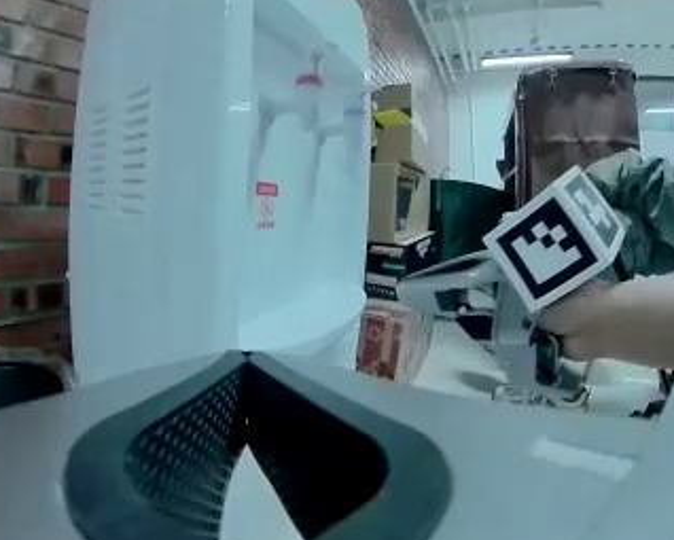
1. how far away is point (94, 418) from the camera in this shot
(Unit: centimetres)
6.2 centimetres
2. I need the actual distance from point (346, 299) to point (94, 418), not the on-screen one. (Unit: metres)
0.339 metres
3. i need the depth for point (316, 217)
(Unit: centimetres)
37.4 centimetres
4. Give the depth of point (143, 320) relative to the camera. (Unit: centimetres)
24.3 centimetres
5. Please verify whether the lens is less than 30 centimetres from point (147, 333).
yes
